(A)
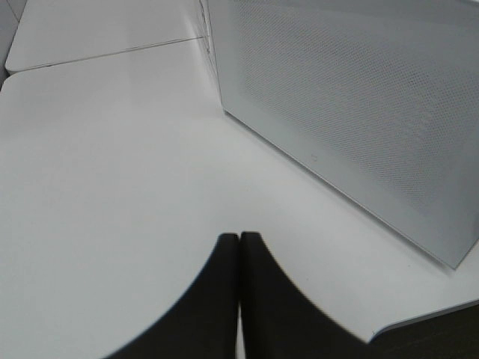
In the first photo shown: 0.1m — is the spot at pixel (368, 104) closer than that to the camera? No
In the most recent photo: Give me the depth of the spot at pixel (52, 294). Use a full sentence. The distance between the lens and the spot at pixel (52, 294) is 0.385m.
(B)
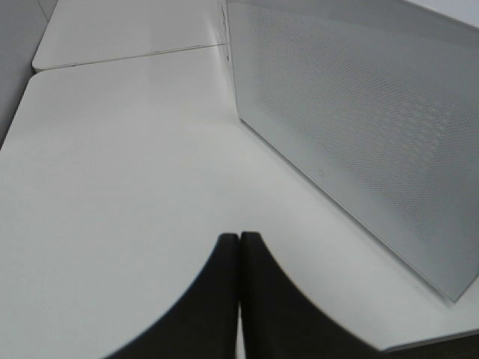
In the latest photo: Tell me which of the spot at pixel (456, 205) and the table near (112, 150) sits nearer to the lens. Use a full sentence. Of the table near (112, 150) and the spot at pixel (456, 205), the one nearer the lens is the spot at pixel (456, 205).
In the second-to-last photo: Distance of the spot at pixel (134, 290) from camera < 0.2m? No
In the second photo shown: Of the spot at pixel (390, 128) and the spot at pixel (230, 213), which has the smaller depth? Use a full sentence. Of the two, the spot at pixel (390, 128) and the spot at pixel (230, 213), the one nearest the camera is the spot at pixel (390, 128).
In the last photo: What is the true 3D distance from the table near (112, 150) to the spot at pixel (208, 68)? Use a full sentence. The Euclidean distance from the table near (112, 150) to the spot at pixel (208, 68) measures 0.239m.
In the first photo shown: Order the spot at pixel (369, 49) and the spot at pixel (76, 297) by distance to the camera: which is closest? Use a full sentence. Of the spot at pixel (76, 297) and the spot at pixel (369, 49), the one nearer the lens is the spot at pixel (369, 49).
